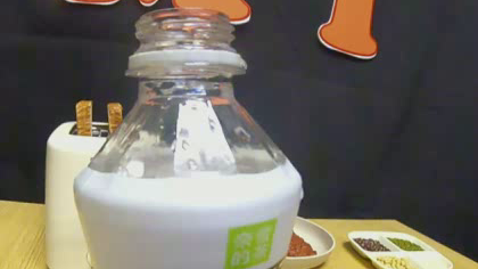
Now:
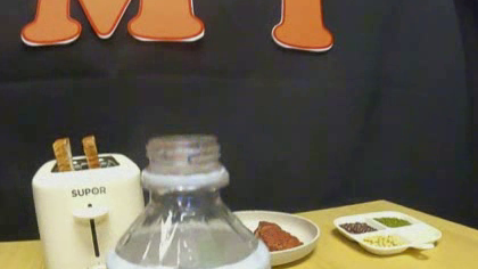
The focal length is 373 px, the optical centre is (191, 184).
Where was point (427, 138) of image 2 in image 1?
[449, 164]
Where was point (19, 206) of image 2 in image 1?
[28, 166]
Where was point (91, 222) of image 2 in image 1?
hidden
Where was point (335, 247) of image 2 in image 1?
[346, 262]
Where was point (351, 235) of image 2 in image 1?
[364, 251]
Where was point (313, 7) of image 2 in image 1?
[364, 13]
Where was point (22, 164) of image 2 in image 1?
[38, 121]
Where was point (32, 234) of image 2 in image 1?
[36, 197]
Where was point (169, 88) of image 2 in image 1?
hidden
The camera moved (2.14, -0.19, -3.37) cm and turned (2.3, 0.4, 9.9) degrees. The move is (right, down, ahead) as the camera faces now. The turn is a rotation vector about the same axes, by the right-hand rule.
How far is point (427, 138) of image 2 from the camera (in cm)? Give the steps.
Match in image 1: (449, 164)
Lens distortion: too large to triangulate
Depth by eye ≈ 84.3 cm
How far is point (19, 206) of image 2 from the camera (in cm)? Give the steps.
Match in image 1: (28, 166)
Lens distortion: too large to triangulate
Depth by eye ≈ 62.0 cm
